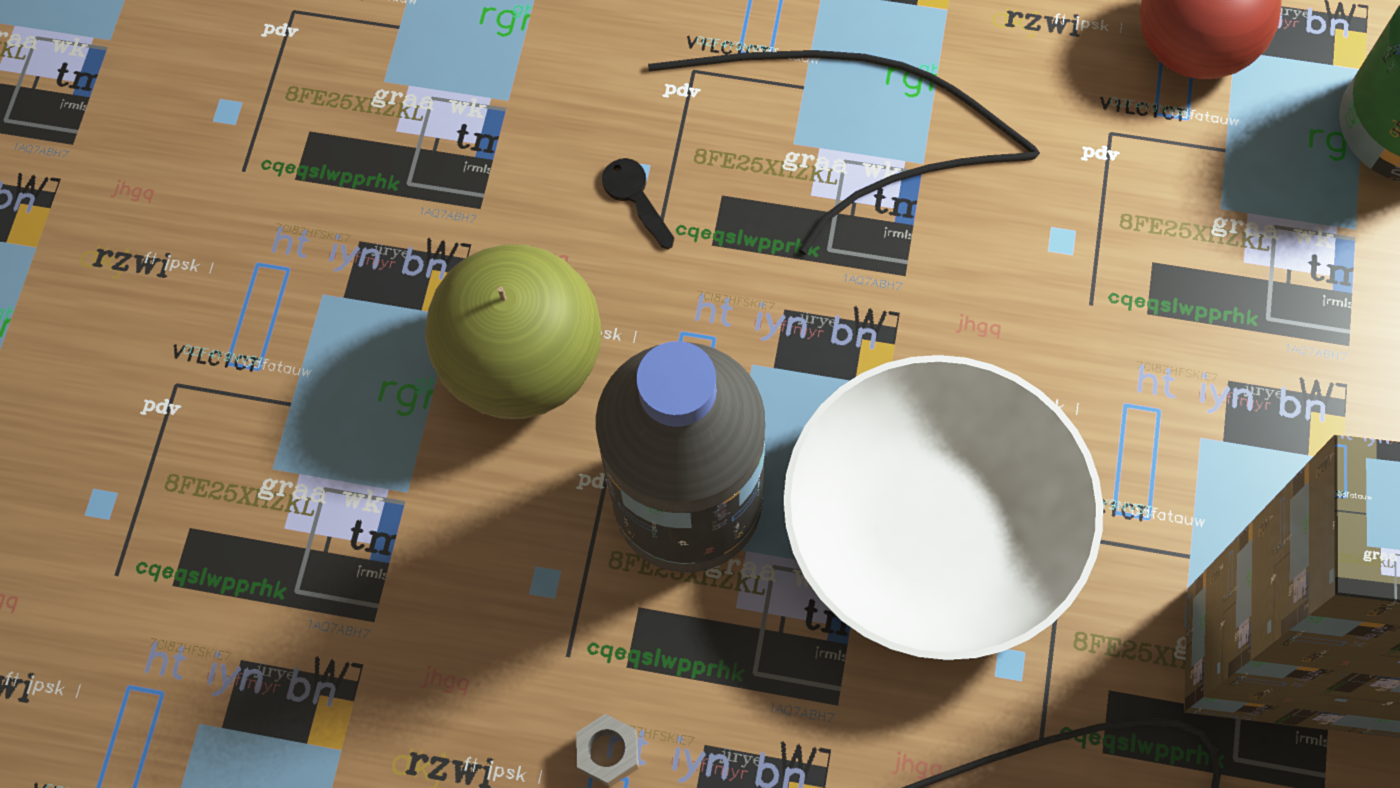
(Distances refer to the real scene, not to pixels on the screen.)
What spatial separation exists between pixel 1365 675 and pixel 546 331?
0.361 m

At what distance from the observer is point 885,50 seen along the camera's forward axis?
0.881 m

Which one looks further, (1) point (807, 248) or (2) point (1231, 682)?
(1) point (807, 248)

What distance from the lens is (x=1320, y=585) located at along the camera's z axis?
58.1 centimetres

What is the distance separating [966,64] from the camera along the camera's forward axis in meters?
0.877

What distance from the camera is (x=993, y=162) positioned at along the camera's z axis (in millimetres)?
855

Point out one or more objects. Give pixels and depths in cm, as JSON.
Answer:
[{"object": "key", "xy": [632, 191], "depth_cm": 85.1}]

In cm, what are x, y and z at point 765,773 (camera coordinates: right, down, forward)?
(2.9, 16.5, 75.1)

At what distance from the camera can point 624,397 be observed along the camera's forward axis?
0.682 metres

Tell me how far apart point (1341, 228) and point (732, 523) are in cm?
34.4

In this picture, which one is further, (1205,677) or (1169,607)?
(1169,607)

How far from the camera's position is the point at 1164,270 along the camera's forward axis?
0.833 meters

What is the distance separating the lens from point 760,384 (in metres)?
0.817

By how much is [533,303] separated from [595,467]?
0.091 metres

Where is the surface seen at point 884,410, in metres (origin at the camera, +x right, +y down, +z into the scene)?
(0.085, 0.008, 0.791)

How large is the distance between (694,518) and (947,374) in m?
0.150

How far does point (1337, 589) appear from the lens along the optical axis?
0.565m
